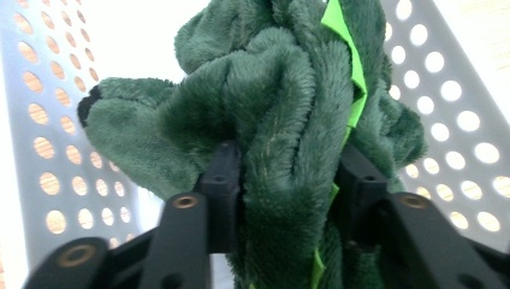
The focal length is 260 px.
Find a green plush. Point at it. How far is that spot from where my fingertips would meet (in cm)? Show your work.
Where the fingertips would meet: pixel (277, 161), depth: about 11.4 cm
Green plush: pixel (268, 93), depth: about 8.0 cm
Forward = object depth - fingertip depth = 8.0 - 11.4 = -3.4 cm
Right of the fingertips: about -0.5 cm
Down from the fingertips: about -2.3 cm
Distance = sqrt(forward^2 + right^2 + down^2) = sqrt((-3.4)^2 + (-0.5)^2 + (-2.3)^2) = 4.1 cm
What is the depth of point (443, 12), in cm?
10.4
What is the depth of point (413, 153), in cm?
12.6
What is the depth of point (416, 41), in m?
0.12
